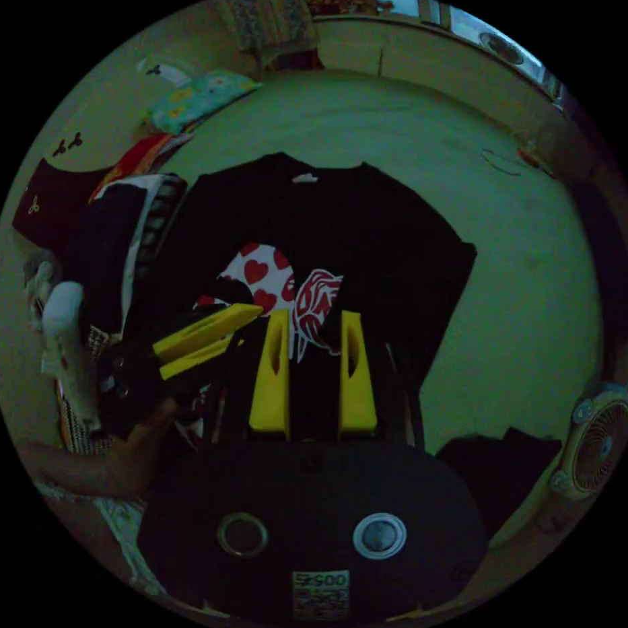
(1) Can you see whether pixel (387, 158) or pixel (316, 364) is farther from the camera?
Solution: pixel (387, 158)
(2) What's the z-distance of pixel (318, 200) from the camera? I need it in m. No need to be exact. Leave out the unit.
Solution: 0.33
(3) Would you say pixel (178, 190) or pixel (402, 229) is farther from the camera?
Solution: pixel (178, 190)
